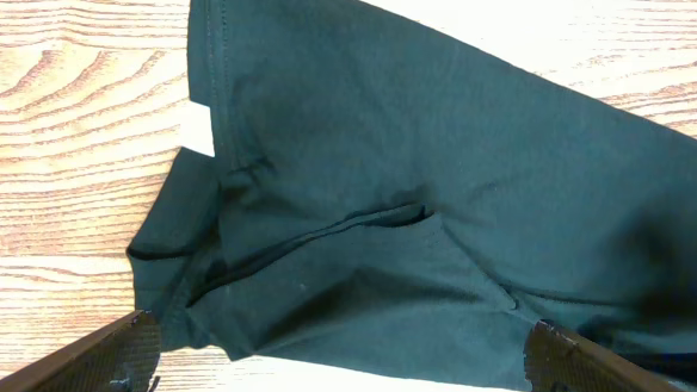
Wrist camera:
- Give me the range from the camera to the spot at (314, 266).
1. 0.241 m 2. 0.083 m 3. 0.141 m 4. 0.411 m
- 1. 0.241 m
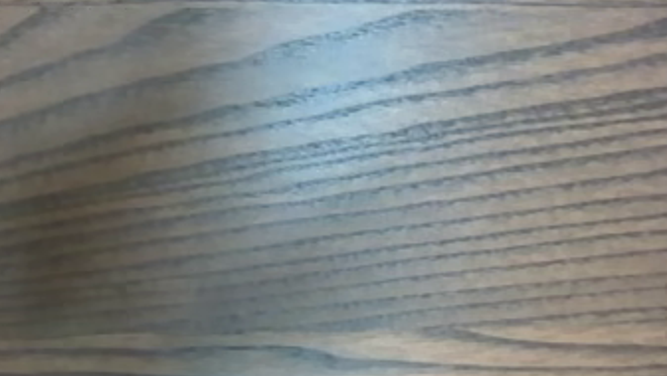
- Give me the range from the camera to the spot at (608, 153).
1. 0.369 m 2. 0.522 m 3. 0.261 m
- 3. 0.261 m
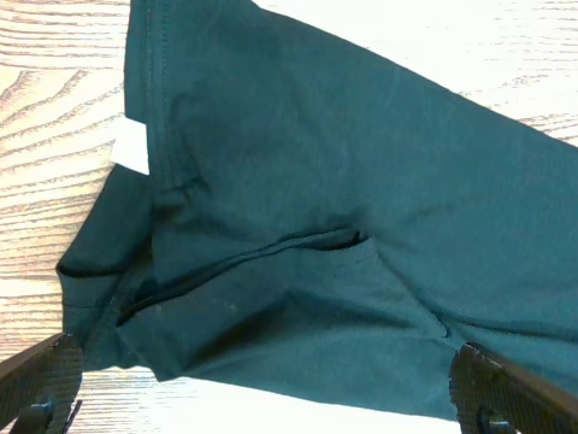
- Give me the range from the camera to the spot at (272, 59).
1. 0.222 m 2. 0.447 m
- 1. 0.222 m
